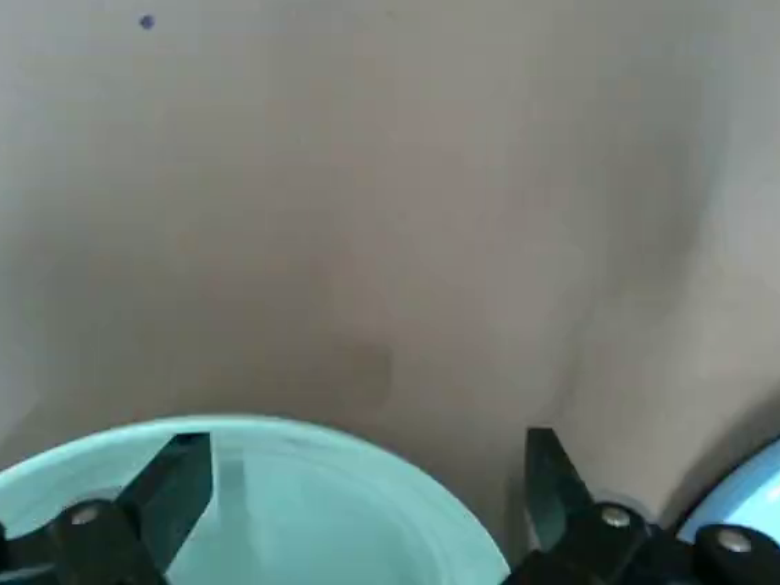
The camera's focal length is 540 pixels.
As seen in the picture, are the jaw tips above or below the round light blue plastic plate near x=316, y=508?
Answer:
above
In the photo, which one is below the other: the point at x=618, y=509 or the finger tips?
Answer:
the point at x=618, y=509
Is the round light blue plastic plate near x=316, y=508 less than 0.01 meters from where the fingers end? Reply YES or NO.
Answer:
NO
